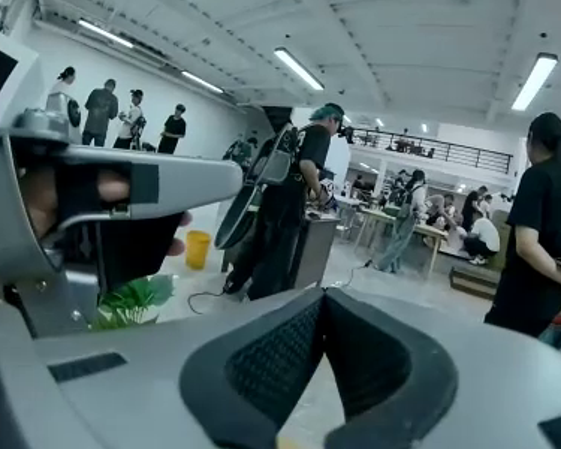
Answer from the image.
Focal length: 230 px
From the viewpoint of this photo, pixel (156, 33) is 3.21 m away.
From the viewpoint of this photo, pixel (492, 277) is 2.71 m away.
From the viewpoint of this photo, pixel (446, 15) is 1.16 m away.
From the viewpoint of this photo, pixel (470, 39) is 1.29 m away.
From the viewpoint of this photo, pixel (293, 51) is 2.88 m away.
